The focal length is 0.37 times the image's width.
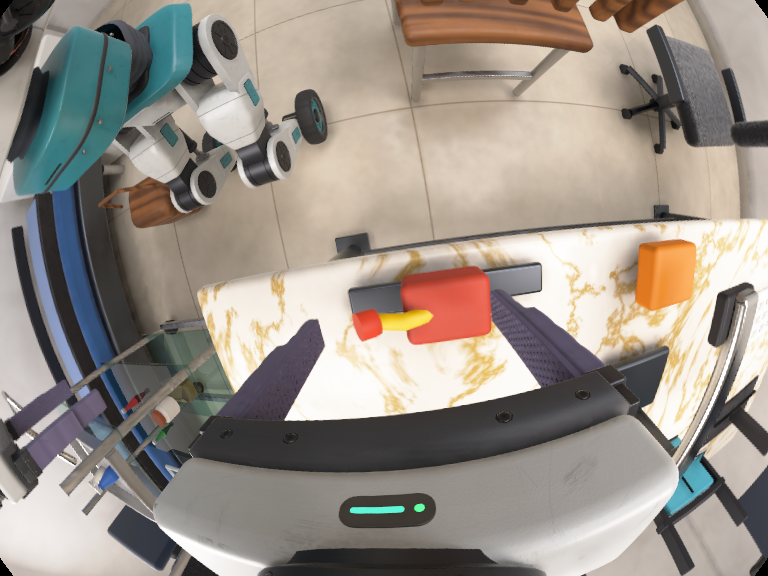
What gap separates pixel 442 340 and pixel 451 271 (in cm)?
6.4

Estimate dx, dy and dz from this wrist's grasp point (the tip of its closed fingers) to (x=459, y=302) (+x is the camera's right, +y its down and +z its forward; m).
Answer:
(0.049, -0.011, 0.031)

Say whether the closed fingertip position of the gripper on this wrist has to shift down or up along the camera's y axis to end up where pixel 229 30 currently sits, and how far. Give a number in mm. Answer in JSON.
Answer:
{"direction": "up", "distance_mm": 546}

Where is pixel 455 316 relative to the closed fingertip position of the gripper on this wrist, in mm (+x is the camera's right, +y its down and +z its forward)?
(47, 1, 35)

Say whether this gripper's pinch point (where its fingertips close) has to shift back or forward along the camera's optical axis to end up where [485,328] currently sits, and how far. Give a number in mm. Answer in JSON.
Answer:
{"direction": "forward", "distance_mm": 36}

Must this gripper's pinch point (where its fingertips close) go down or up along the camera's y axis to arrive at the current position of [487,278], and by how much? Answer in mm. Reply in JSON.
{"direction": "up", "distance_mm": 32}

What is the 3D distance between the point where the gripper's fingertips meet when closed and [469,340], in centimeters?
15.9

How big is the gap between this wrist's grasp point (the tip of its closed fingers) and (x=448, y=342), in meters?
0.149

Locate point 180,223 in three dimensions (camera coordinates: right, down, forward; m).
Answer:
(-0.992, -0.315, 1.108)

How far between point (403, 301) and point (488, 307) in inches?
2.98

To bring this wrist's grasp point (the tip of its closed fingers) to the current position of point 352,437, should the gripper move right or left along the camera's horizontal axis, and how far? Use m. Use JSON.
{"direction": "left", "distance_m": 0.024}

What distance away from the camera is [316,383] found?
1.212ft

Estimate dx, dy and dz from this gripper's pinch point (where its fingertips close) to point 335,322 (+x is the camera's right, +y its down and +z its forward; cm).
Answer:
(-7.5, 1.8, 13.3)

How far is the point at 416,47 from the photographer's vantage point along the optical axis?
0.495 metres

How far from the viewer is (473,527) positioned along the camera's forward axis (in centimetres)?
3.6

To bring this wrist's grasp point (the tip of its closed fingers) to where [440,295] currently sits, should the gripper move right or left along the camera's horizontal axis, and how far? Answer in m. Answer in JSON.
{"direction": "right", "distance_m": 0.032}

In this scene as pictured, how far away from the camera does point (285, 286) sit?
331 millimetres

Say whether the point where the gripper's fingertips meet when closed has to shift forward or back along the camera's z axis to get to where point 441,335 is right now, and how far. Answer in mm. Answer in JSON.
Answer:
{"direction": "forward", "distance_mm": 41}

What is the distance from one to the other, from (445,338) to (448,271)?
0.203 feet

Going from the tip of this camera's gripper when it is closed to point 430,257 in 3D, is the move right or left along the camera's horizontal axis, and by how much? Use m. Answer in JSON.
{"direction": "right", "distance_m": 0.036}
